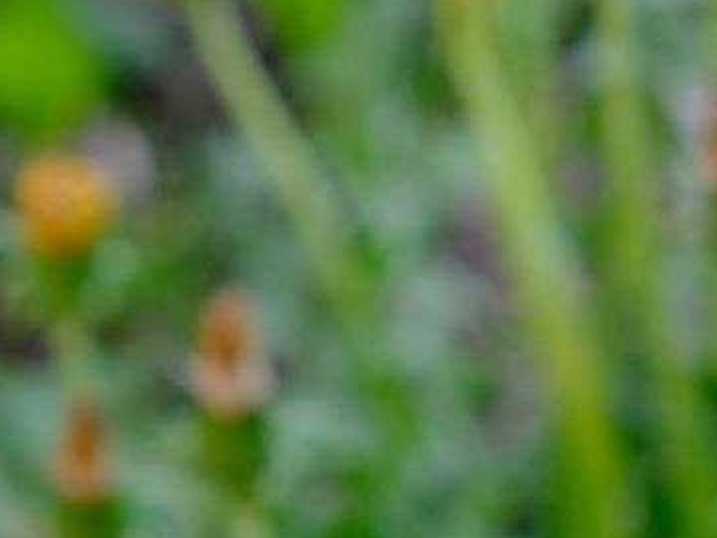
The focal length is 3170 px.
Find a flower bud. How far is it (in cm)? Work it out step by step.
Position in the image: (232, 359)
Opposite edges: (230, 289), (232, 421)
Apparent span = √((232 - 230)² + (421 - 289)²) = 132 px
Actual span ≈ 1.5 cm
Distance = focal length × actual span / apparent span = 3170 × 1.5 / 132 = 36.0 cm
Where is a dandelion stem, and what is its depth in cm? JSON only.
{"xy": [552, 339], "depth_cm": 43.3}
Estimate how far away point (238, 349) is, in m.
0.372
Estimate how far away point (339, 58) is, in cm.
50.2
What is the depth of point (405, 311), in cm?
48.5
